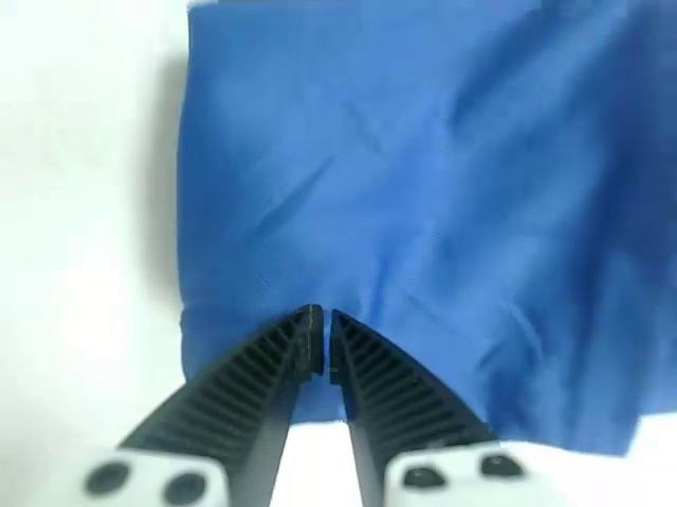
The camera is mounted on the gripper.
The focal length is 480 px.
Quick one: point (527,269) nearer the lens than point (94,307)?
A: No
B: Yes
B
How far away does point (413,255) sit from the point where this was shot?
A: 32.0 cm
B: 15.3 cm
B
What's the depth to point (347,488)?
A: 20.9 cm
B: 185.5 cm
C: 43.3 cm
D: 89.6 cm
A
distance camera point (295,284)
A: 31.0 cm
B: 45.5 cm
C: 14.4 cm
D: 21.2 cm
C
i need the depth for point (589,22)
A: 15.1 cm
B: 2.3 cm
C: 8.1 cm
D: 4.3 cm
A
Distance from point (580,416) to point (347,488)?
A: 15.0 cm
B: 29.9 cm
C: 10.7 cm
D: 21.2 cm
C
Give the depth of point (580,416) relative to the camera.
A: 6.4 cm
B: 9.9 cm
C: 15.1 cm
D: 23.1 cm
C
